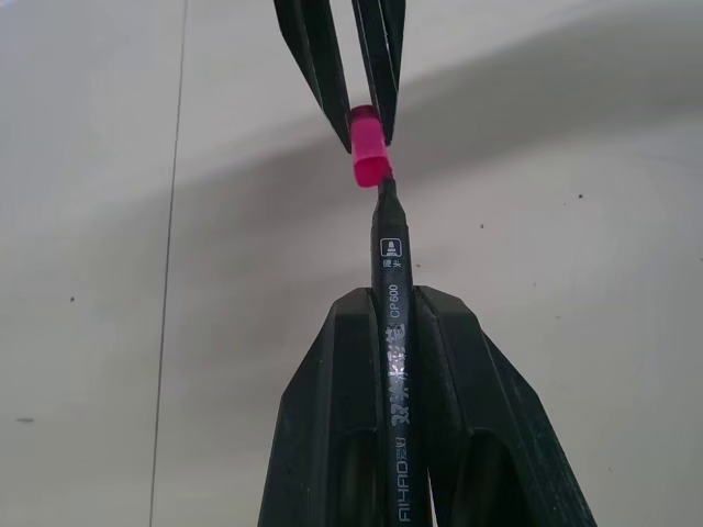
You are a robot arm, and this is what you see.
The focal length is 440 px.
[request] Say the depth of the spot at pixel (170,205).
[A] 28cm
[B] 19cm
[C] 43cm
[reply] [A]
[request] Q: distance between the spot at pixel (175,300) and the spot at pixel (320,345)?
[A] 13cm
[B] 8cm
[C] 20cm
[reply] [C]
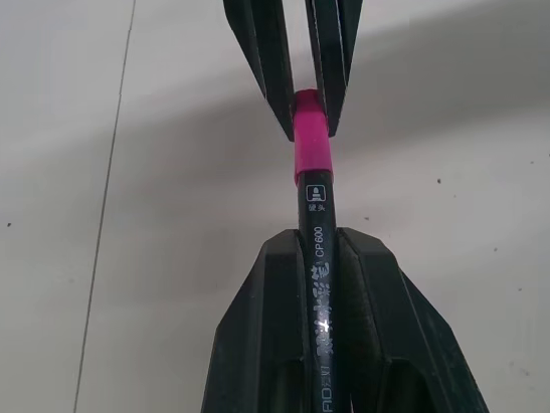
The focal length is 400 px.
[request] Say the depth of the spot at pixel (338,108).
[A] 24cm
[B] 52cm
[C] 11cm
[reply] [C]
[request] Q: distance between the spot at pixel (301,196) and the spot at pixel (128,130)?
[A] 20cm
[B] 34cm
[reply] [A]
